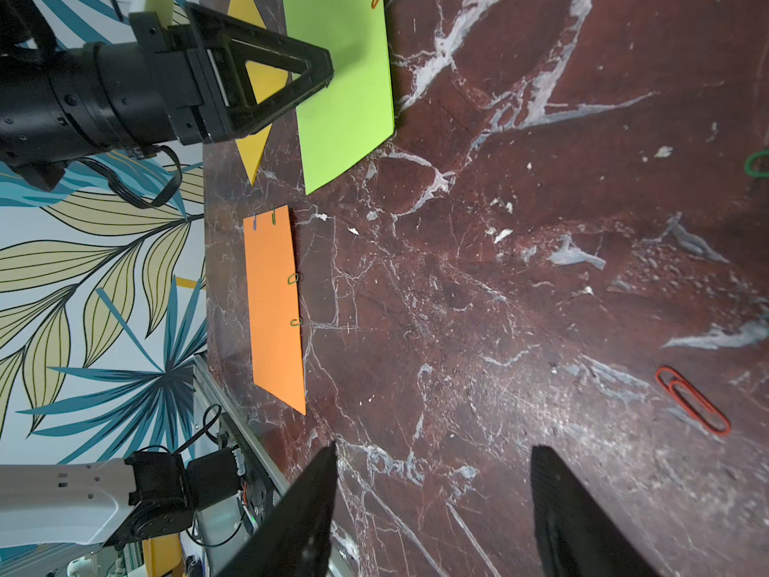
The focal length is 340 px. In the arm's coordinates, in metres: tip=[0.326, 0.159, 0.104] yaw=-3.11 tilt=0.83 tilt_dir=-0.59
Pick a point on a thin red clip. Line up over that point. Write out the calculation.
Thin red clip: pixel (676, 381)
Spot straight below the gripper: (564, 380)
Gap right in the image ~ 0.045 m
Gap up in the image ~ 0.011 m
Image right, in the arm's axes = (cos(yaw), sin(yaw)) = (cos(-3.11), sin(-3.11)) = (-1.000, -0.032)
Image up, in the arm's axes = (-sin(yaw), cos(yaw)) = (0.032, -1.000)
Move = gap right * image right + gap up * image up = 0.045 * (-1.000, -0.032) + 0.011 * (0.032, -1.000) = (-0.045, -0.012) m
Target = tip + move = (0.326, 0.159) + (-0.045, -0.012) = (0.281, 0.147) m
Distance to move = sqrt((-0.045)**2 + (-0.012)**2) = 0.047 m
Lined up already (within 0.02 m)? 0.047 >= 0.02, so no
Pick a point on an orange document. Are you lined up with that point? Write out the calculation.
Orange document: pixel (271, 278)
Spot straight below the gripper: (564, 380)
Gap right in the image ~ -0.349 m
Gap up in the image ~ 0.035 m
Image right, in the arm's axes = (cos(yaw), sin(yaw)) = (cos(-3.11), sin(-3.11)) = (-1.000, -0.032)
Image up, in the arm's axes = (-sin(yaw), cos(yaw)) = (0.032, -1.000)
Move = gap right * image right + gap up * image up = -0.349 * (-1.000, -0.032) + 0.035 * (0.032, -1.000) = (0.350, -0.024) m
Target = tip + move = (0.326, 0.159) + (0.350, -0.024) = (0.676, 0.135) m
Distance to move = sqrt(0.350**2 + (-0.024)**2) = 0.351 m
Lined up (within 0.02 m)? 0.351 >= 0.02, so no
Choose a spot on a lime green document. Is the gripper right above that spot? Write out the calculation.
Lime green document: pixel (345, 119)
Spot straight below the gripper: (564, 380)
Gap right in the image ~ -0.178 m
Gap up in the image ~ 0.163 m
Image right, in the arm's axes = (cos(yaw), sin(yaw)) = (cos(-3.11), sin(-3.11)) = (-1.000, -0.032)
Image up, in the arm's axes = (-sin(yaw), cos(yaw)) = (0.032, -1.000)
Move = gap right * image right + gap up * image up = -0.178 * (-1.000, -0.032) + 0.163 * (0.032, -1.000) = (0.183, -0.157) m
Target = tip + move = (0.326, 0.159) + (0.183, -0.157) = (0.509, 0.002) m
Distance to move = sqrt(0.183**2 + (-0.157)**2) = 0.241 m
Lined up (within 0.02 m)? 0.241 >= 0.02, so no
